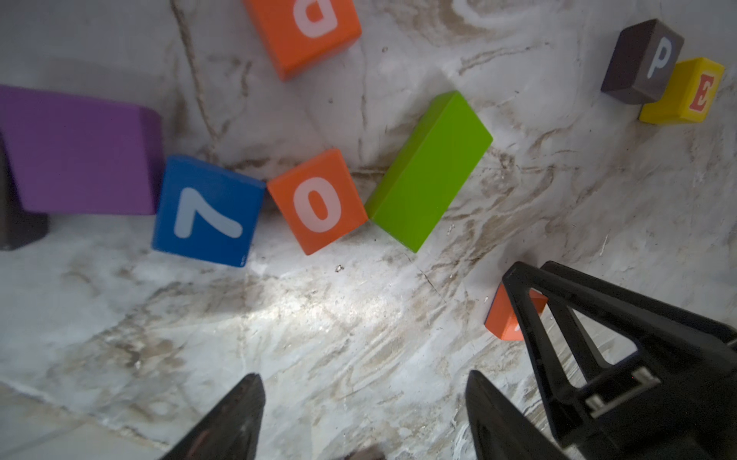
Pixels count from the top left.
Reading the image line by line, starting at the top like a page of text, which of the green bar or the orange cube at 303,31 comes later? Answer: the green bar
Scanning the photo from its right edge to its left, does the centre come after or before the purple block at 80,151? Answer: before
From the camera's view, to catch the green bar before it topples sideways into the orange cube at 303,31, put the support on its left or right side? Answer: left
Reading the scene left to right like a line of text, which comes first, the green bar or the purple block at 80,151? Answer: the purple block
